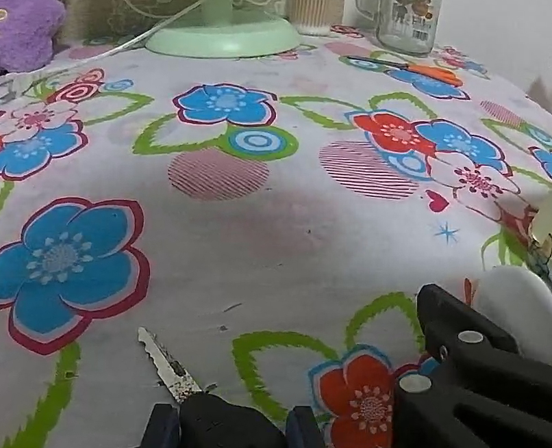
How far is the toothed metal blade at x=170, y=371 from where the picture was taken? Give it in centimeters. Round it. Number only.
13
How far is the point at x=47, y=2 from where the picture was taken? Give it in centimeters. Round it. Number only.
37
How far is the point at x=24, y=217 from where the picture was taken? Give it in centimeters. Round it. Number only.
19
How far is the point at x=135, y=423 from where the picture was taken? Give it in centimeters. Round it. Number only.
12
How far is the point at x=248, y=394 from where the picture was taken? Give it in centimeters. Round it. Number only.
13
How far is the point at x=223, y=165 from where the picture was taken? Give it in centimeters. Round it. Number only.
23
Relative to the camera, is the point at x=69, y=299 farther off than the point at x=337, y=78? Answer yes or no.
no
